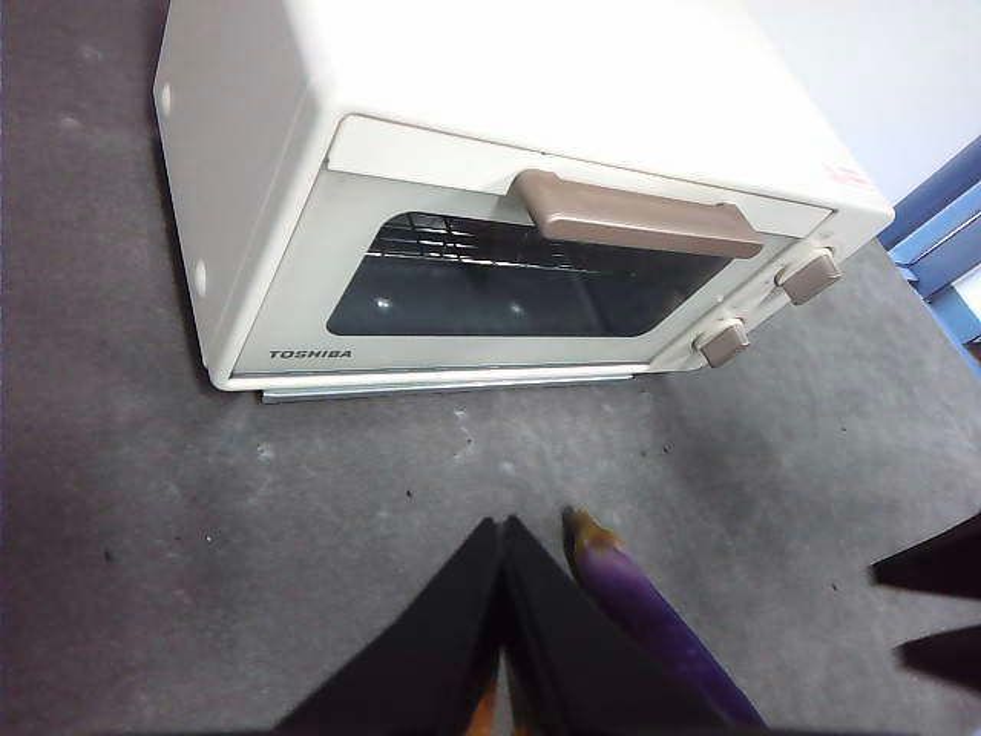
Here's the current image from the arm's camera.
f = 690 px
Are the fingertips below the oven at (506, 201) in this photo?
yes
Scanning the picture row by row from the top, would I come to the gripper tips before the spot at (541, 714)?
yes
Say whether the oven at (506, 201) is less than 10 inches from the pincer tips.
yes
